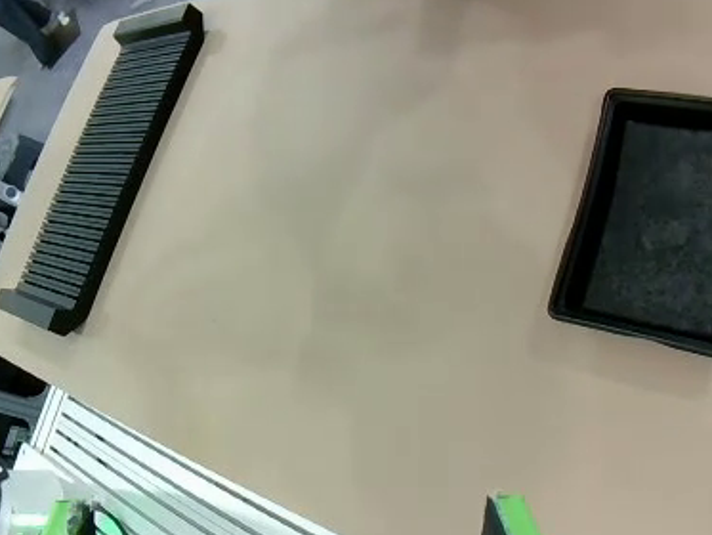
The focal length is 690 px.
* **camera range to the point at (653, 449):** 42.7 centimeters
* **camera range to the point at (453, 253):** 57.2 centimeters
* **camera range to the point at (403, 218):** 61.3 centimeters
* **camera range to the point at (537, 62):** 59.3 centimeters
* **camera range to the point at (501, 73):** 61.2 centimeters
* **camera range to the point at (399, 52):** 69.0 centimeters
